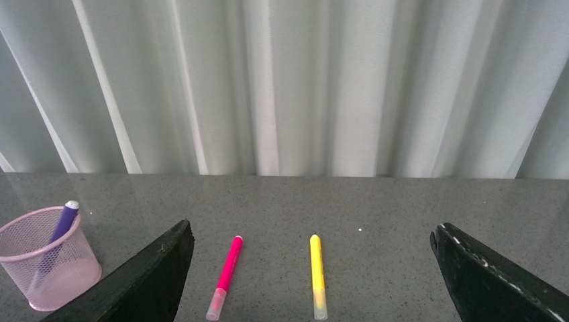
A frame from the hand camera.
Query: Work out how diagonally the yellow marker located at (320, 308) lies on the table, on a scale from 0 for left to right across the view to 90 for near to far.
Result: 88°
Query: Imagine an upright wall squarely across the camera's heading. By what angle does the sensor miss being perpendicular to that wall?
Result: 62°
